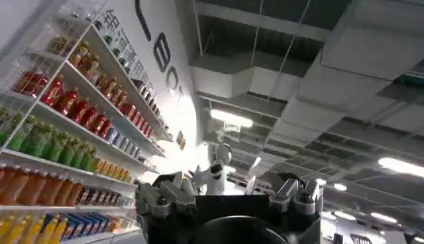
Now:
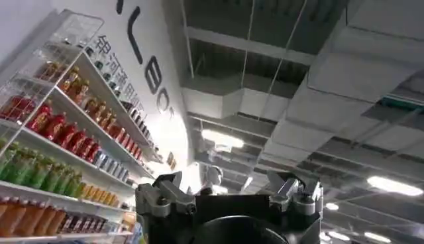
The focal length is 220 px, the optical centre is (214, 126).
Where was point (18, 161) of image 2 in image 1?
[35, 134]
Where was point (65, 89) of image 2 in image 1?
[76, 64]
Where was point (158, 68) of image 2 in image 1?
[166, 46]
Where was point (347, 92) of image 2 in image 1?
[363, 69]
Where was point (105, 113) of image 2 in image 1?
[115, 89]
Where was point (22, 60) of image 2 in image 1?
[33, 34]
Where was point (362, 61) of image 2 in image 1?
[382, 35]
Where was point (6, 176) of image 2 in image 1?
[26, 148]
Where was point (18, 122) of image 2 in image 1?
[34, 96]
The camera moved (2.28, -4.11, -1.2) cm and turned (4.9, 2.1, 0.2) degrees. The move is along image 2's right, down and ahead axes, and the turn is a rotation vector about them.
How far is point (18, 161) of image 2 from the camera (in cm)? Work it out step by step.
In image 1: (35, 134)
Lens distortion: small
With the camera's turn undone = (35, 134) rotated by (-4.9, -2.1, -0.2) degrees = (20, 154)
Disparity in y = 154 - 161 = -7 px, too small to triangulate
Depth by eye: about 128.1 cm
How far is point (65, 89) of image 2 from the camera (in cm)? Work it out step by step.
In image 1: (76, 64)
Lens distortion: small
With the camera's turn undone = (76, 64) rotated by (-4.9, -2.1, -0.2) degrees = (67, 83)
Disparity in y = 83 - 89 = -6 px, too small to triangulate
Depth by eye: about 149.2 cm
